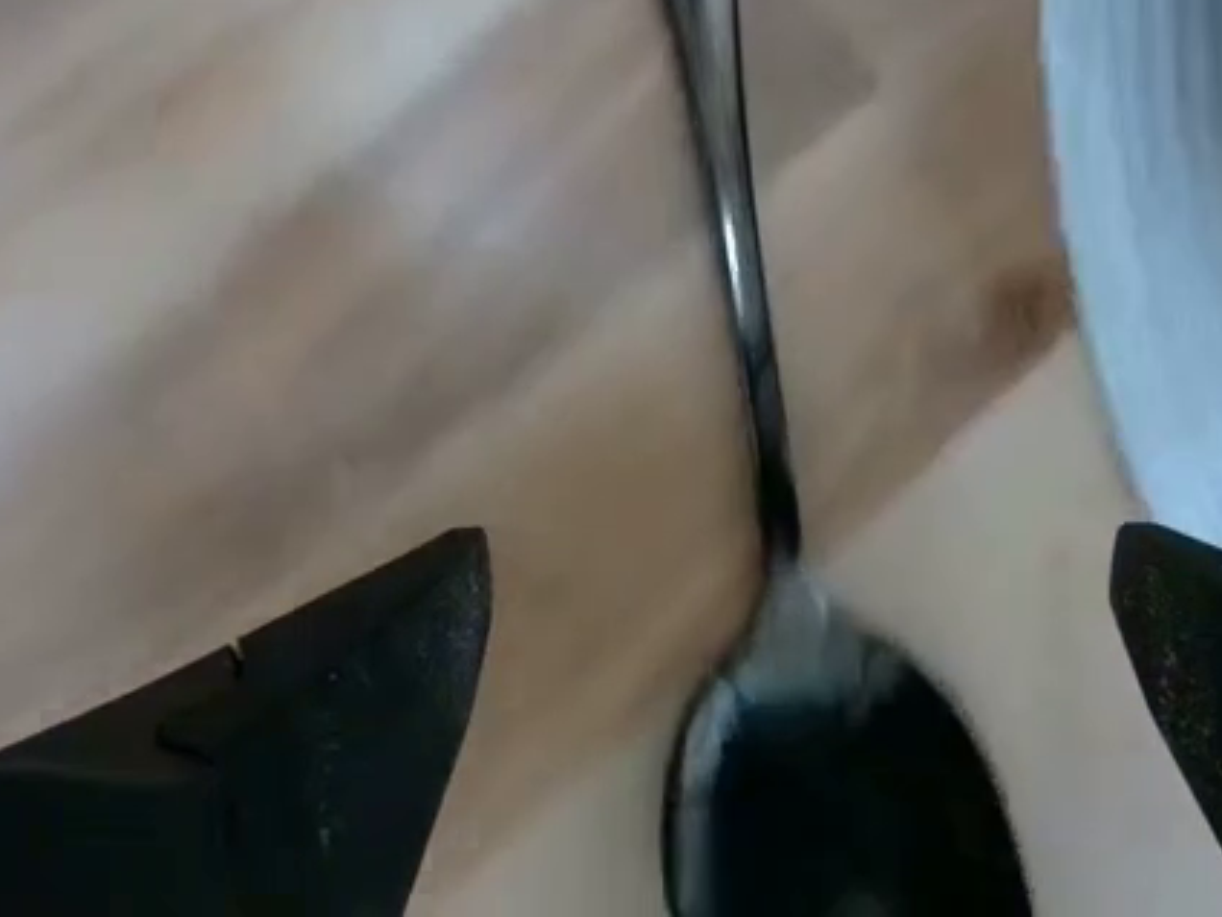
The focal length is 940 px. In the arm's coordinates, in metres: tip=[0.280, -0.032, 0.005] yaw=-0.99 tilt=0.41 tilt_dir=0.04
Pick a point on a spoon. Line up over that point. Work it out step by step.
Spoon: pixel (776, 506)
Spot straight below the gripper: (769, 551)
Error right in the image ≈ 0.002 m
Error up in the image ≈ 0.006 m
Image right, in the arm's axes = (cos(yaw), sin(yaw)) = (cos(-0.99), sin(-0.99)) = (0.549, -0.836)
Image up, in the arm's axes = (-sin(yaw), cos(yaw)) = (0.836, 0.549)
Move = error right × image right + error up × image up = 0.002 × (0.549, -0.836) + 0.006 × (0.836, 0.549) = (0.006, 0.002) m
New position = tip + move = (0.280, -0.032) + (0.006, 0.002) = (0.286, -0.030) m
Distance to move = √(0.006² + 0.002²) = 0.006 m
Lined up before the move (within 0.02 m)? 0.006 < 0.02, so yes
